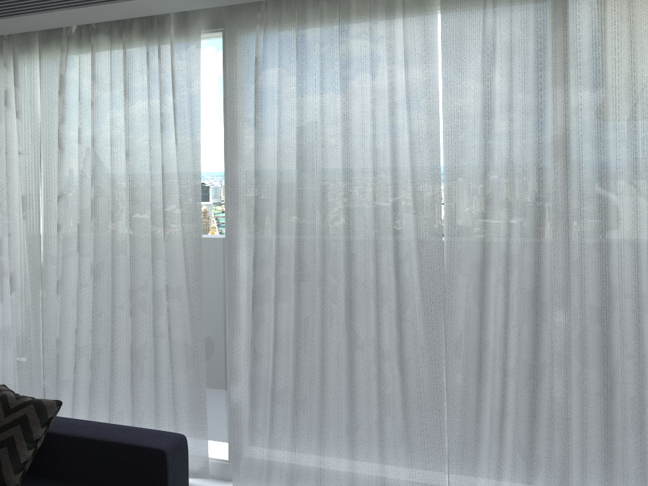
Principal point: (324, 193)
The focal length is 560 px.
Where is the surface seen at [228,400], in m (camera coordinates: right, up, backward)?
(-0.53, -1.15, -3.09)

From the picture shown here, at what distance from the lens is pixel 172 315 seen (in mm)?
3071

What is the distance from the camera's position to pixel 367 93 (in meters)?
2.74

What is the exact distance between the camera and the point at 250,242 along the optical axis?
2.95 m

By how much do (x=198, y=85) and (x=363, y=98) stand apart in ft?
3.09

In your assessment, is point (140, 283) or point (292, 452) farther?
point (140, 283)

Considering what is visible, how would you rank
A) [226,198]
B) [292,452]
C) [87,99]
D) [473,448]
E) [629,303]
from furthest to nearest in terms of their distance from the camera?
[87,99]
[226,198]
[292,452]
[473,448]
[629,303]

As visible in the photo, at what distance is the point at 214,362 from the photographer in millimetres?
3146

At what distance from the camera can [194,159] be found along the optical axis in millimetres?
3047

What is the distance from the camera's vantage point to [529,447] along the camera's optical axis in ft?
8.07

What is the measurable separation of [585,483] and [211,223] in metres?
2.21

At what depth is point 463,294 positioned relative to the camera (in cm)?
260

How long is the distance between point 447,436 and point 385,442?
0.97 feet

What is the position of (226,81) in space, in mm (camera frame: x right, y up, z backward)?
(-539, 616, -3081)

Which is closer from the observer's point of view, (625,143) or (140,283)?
(625,143)

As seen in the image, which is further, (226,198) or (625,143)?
(226,198)

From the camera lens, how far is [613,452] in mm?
2357

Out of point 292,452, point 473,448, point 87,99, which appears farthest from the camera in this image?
point 87,99

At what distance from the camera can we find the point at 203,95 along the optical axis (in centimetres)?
316

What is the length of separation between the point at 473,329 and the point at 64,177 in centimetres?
243

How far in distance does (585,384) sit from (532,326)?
34cm

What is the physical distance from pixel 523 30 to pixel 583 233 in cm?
95

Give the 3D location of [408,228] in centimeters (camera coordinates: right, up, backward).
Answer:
(40, -17, -268)
